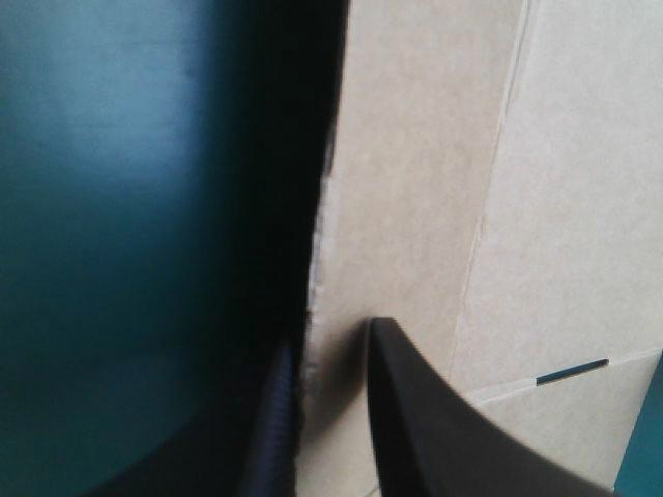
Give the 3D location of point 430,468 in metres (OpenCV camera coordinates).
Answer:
(0.013, 0.030, 0.063)

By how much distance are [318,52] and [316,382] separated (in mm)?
79

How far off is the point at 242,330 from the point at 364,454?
4.5cm

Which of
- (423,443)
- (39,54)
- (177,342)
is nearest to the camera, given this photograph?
(423,443)

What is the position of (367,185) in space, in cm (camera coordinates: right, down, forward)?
(0.8, -0.8, 10.8)

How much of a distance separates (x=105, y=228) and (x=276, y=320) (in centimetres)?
5.3

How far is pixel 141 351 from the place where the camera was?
12.6 centimetres

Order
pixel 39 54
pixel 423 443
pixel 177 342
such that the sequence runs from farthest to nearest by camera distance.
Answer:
pixel 177 342 → pixel 39 54 → pixel 423 443

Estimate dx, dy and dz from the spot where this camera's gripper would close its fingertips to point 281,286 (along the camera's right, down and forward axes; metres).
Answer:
(-0.014, -0.014, 0.022)

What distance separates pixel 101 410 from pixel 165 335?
0.075ft

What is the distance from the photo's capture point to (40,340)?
4.45 inches

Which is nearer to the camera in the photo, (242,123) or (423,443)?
(423,443)

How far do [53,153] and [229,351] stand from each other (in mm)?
67

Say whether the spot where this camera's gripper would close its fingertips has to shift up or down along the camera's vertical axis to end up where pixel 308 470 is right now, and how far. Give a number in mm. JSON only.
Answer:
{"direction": "down", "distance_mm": 24}

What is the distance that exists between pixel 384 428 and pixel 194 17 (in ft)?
0.297

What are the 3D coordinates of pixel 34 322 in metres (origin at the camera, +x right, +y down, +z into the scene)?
(-0.063, 0.021, 0.111)

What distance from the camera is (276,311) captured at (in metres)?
0.143

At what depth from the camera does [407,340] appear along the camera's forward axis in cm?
10.4

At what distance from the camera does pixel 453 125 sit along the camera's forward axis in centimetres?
12.2

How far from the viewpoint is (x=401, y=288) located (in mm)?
127

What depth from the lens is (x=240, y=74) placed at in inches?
4.71

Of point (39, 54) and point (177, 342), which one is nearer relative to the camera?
point (39, 54)

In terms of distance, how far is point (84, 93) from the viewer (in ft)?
0.341

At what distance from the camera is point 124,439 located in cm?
13.0

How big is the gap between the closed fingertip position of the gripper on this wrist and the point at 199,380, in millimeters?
40

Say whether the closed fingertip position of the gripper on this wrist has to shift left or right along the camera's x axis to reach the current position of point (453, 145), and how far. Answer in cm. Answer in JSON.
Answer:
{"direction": "right", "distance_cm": 2.9}

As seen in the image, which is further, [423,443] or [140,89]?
[140,89]
